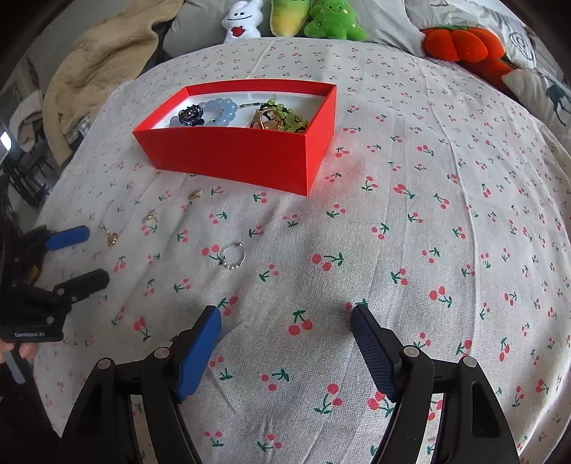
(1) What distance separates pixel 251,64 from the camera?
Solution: It's about 30.2 cm away.
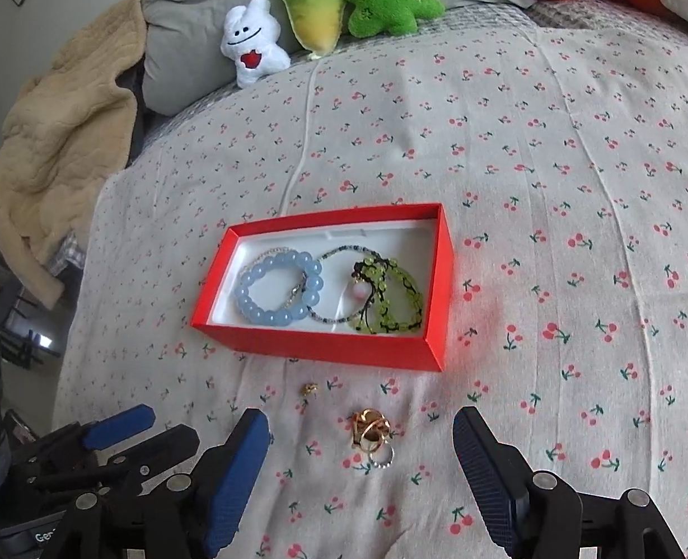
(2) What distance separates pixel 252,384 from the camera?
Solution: It's about 26.8 cm away.
